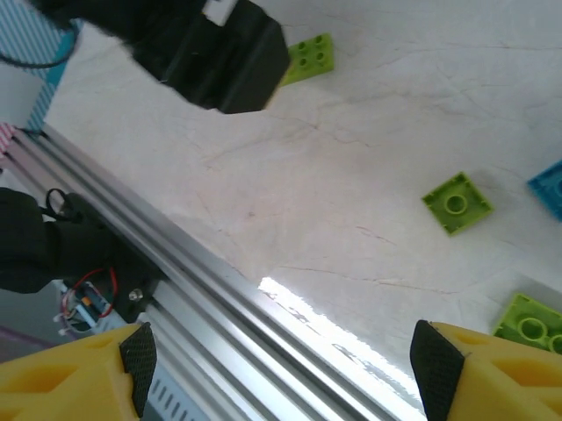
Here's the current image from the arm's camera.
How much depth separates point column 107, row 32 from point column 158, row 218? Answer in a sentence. Point column 158, row 218 sits 202 mm further back.
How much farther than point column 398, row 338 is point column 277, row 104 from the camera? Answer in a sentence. Point column 277, row 104 sits 74 mm further back.
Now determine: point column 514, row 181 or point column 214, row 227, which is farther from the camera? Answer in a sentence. It's point column 214, row 227.
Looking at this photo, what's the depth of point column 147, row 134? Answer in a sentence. I'd say 405 mm.
